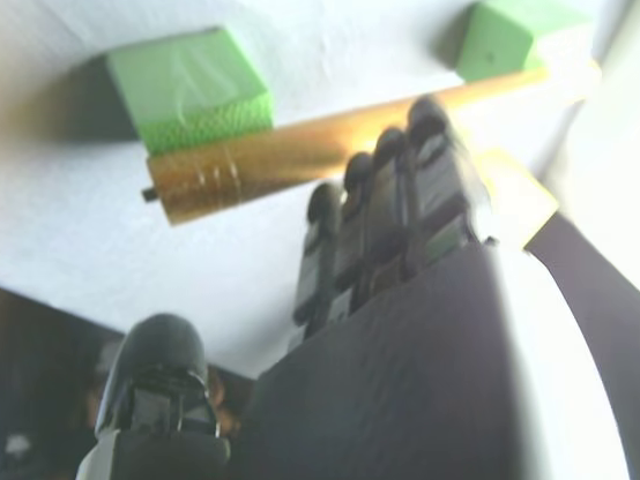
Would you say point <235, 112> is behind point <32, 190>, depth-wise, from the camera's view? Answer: nope
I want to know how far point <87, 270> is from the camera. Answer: 27.6cm
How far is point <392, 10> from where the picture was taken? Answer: 20.6cm
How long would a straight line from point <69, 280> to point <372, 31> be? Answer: 25.8cm
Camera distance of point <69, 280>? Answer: 27.6cm
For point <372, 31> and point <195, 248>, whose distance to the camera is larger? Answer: point <195, 248>
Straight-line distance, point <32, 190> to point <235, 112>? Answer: 13.2cm
